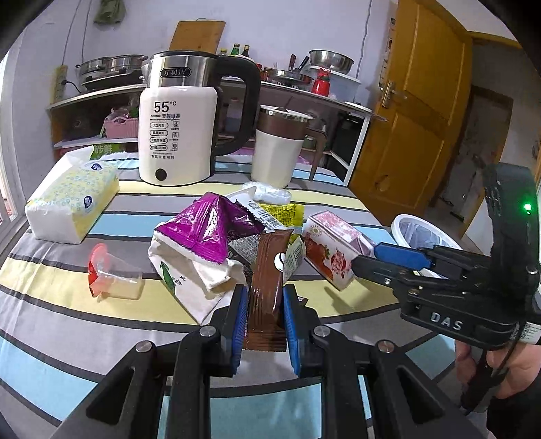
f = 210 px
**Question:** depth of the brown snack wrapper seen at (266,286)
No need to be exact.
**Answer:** 12 cm or so.

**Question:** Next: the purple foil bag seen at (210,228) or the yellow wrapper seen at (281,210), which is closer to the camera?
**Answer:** The purple foil bag, by the look of it.

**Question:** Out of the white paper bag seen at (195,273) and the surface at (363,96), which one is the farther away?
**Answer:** It's the surface at (363,96).

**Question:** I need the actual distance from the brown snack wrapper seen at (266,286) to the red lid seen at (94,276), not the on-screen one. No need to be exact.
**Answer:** Looks like 13 cm.

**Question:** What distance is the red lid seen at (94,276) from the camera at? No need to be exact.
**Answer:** Depth: 11 cm.

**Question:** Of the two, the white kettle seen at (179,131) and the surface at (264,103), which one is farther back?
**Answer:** The surface at (264,103), I'd say.

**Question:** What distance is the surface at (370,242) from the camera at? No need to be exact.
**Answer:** It's about 20 cm away.

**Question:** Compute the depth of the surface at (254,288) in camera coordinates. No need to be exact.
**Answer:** The depth is 12 cm.

